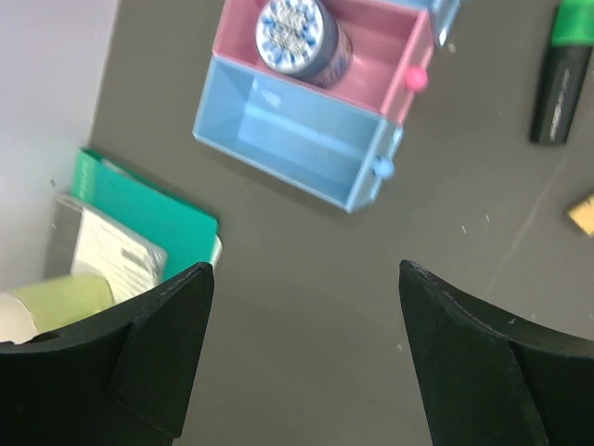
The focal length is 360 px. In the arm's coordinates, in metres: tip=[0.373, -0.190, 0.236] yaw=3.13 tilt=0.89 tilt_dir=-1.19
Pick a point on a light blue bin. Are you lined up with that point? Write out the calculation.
Light blue bin: at (330, 148)
Going straight down, the gripper lands at: (403, 229)
Gap right in the image: about -0.070 m
Gap up in the image: about 0.078 m
Image right, in the arm's axes = (cos(yaw), sin(yaw)) = (cos(3.13), sin(3.13)) = (-1.000, 0.012)
Image up, in the arm's axes = (-sin(yaw), cos(yaw)) = (-0.012, -1.000)
Move = gap right * image right + gap up * image up = -0.070 * (-1.000, 0.012) + 0.078 * (-0.012, -1.000) = (0.069, -0.079) m
New position = tip + move = (0.373, -0.190) + (0.069, -0.079) = (0.442, -0.269) m
Distance to move = sqrt(0.069^2 + (-0.079)^2) = 0.105 m
Lined up (within 0.02 m)? 0.105 >= 0.02, so no
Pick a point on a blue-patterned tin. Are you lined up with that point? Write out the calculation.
Blue-patterned tin: at (302, 42)
Going straight down, the gripper lands at: (403, 229)
Gap right in the image: about -0.064 m
Gap up in the image: about 0.151 m
Image right, in the arm's axes = (cos(yaw), sin(yaw)) = (cos(3.13), sin(3.13)) = (-1.000, 0.012)
Image up, in the arm's axes = (-sin(yaw), cos(yaw)) = (-0.012, -1.000)
Move = gap right * image right + gap up * image up = -0.064 * (-1.000, 0.012) + 0.151 * (-0.012, -1.000) = (0.062, -0.152) m
New position = tip + move = (0.373, -0.190) + (0.062, -0.152) = (0.435, -0.342) m
Distance to move = sqrt(0.062^2 + (-0.152)^2) = 0.164 m
Lined up (within 0.02 m)? 0.164 >= 0.02, so no
